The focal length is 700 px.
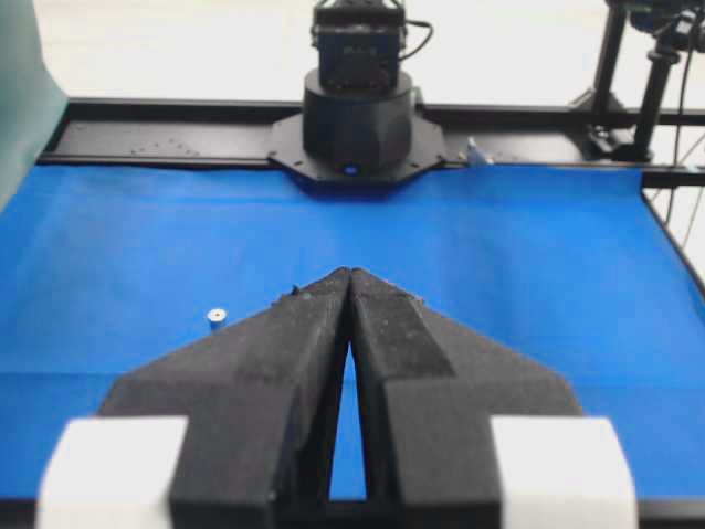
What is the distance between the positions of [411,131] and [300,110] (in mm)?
158

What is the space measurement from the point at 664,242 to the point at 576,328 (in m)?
0.18

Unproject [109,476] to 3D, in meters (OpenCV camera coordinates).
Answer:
(-0.018, 0.016, 0.053)

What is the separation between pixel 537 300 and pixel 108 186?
438 millimetres

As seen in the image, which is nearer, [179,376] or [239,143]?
[179,376]

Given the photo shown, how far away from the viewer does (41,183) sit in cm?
71.0

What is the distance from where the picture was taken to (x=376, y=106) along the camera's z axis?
709mm

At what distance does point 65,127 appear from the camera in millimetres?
821

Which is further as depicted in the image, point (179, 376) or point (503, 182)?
point (503, 182)

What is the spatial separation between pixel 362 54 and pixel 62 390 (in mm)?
421

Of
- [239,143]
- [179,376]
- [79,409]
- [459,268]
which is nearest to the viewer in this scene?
[179,376]

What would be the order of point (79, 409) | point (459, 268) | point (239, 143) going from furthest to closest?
point (239, 143)
point (459, 268)
point (79, 409)

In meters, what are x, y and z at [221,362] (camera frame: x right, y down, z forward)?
(-0.013, 0.010, 0.070)

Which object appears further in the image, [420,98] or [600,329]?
[420,98]

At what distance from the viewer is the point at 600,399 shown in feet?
1.72

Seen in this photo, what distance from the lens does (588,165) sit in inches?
30.92

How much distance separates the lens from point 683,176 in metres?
0.80

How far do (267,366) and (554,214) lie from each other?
27.01 inches

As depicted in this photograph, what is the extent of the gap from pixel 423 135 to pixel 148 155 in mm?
310

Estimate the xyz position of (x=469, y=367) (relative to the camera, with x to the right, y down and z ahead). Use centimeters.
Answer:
(1.1, 1.0, 6.9)

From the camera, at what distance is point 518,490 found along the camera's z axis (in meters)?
0.05

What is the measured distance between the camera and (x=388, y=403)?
0.06m

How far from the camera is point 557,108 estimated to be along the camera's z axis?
2.949 feet
